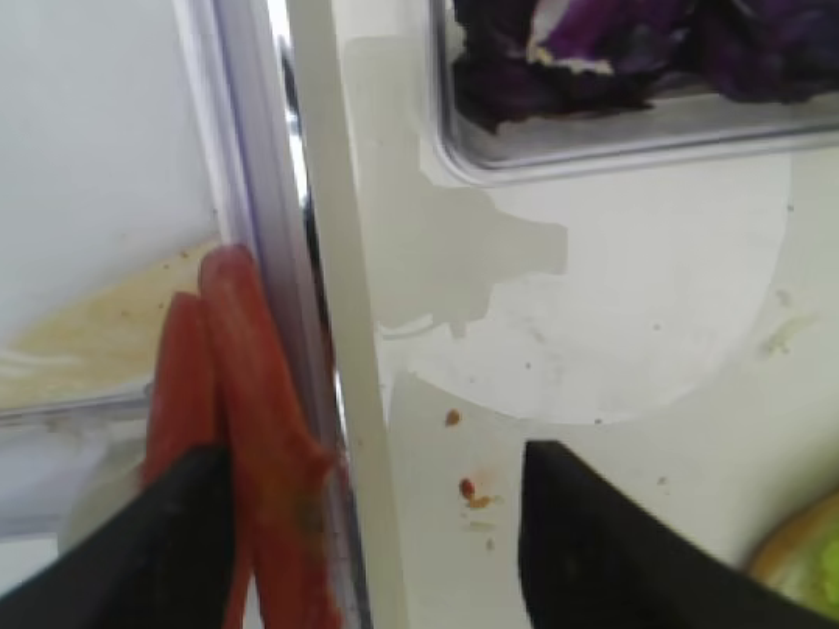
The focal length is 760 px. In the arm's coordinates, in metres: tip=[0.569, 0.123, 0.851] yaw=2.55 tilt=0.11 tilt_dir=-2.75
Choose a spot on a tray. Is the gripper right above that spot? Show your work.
Tray: pixel (573, 341)
Where the gripper would land: (357, 363)
Error right in the picture ≈ 0.052 m
Error up in the picture ≈ 0.006 m
Picture right, in the arm's axes = (cos(yaw), sin(yaw)) = (cos(2.55), sin(2.55)) = (-0.830, 0.558)
Picture up, in the arm's axes = (-sin(yaw), cos(yaw)) = (-0.558, -0.830)
Move = error right × picture right + error up × picture up = 0.052 × (-0.830, 0.558) + 0.006 × (-0.558, -0.830) = (-0.047, 0.024) m
New position = tip + move = (0.569, 0.123) + (-0.047, 0.024) = (0.522, 0.147) m
Length of the move = √((-0.047)² + 0.024²) = 0.053 m
Lined up (within 0.02 m)? 0.053 ≥ 0.02, so no
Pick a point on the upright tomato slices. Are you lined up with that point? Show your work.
Upright tomato slices: pixel (270, 498)
Where the gripper would land: (357, 363)
Error right in the picture ≈ -0.018 m
Error up in the picture ≈ -0.009 m
Picture right, in the arm's axes = (cos(yaw), sin(yaw)) = (cos(2.55), sin(2.55)) = (-0.830, 0.558)
Picture up, in the arm's axes = (-sin(yaw), cos(yaw)) = (-0.558, -0.830)
Move = error right × picture right + error up × picture up = -0.018 × (-0.830, 0.558) + (-0.009) × (-0.558, -0.830) = (0.020, -0.003) m
New position = tip + move = (0.569, 0.123) + (0.020, -0.003) = (0.589, 0.120) m
Length of the move = √(0.020² + (-0.003)²) = 0.02022 m
Lined up (within 0.02 m)? 0.02022 ≥ 0.02, so no
